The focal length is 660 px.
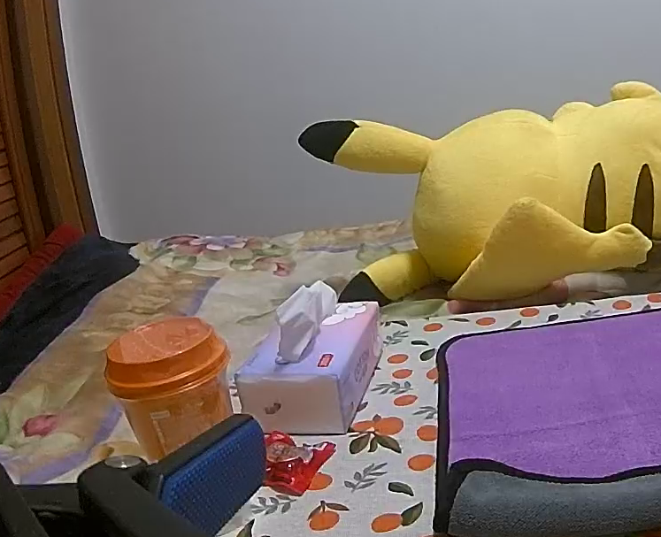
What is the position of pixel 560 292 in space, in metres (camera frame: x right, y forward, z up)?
(0.275, 0.758, -0.029)

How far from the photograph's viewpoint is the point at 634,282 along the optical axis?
2.492 feet

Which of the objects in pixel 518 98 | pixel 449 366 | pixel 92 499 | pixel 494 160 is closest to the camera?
pixel 92 499

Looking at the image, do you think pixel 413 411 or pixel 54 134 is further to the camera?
pixel 54 134

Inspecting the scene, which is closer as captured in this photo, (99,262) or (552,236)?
(552,236)

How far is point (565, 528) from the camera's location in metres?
0.34

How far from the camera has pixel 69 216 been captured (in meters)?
1.94

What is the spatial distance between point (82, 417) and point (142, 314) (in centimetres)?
24.4

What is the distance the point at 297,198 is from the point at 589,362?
4.858 feet

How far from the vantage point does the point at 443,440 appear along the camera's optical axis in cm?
48.1

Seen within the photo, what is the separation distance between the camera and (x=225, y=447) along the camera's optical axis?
0.428ft

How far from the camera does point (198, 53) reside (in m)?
1.88

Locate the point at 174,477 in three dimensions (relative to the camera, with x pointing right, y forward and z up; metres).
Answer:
(-0.029, 0.113, -0.037)

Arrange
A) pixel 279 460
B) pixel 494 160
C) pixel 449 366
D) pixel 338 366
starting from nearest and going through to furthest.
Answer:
pixel 279 460 → pixel 338 366 → pixel 449 366 → pixel 494 160

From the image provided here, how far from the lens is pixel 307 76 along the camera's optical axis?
1.84 m

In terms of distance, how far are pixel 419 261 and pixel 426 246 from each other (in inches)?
1.82

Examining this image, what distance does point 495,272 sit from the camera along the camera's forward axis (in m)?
0.72

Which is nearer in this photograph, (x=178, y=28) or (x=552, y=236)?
(x=552, y=236)

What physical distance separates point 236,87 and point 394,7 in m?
0.51

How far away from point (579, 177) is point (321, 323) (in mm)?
373

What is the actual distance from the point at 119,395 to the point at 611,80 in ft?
5.54

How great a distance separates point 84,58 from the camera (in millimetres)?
1958

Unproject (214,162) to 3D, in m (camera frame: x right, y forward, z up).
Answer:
(-0.360, 1.979, 0.318)
